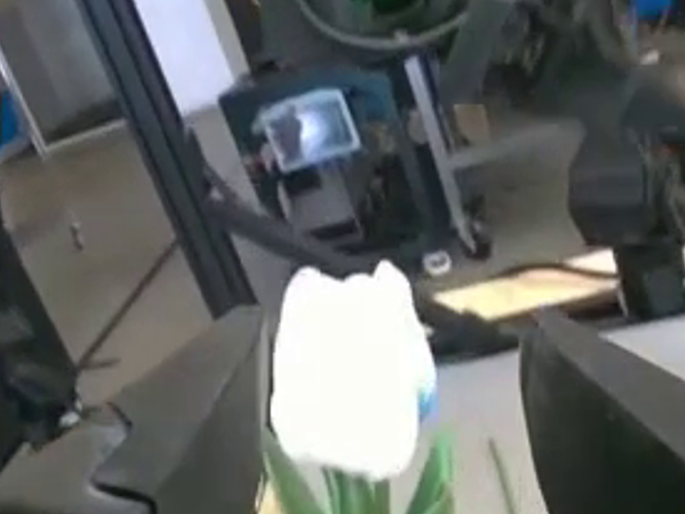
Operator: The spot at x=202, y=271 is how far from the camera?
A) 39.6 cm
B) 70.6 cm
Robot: B
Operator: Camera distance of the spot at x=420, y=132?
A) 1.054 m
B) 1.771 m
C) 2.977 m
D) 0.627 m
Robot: C
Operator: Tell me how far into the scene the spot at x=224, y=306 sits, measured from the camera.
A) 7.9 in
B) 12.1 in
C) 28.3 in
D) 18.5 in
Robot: C
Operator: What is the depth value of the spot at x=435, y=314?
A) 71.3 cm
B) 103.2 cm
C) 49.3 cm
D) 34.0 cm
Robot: A
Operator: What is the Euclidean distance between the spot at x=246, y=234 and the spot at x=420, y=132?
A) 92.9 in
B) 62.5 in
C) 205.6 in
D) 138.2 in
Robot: A
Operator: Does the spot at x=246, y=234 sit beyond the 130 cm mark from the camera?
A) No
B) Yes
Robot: A
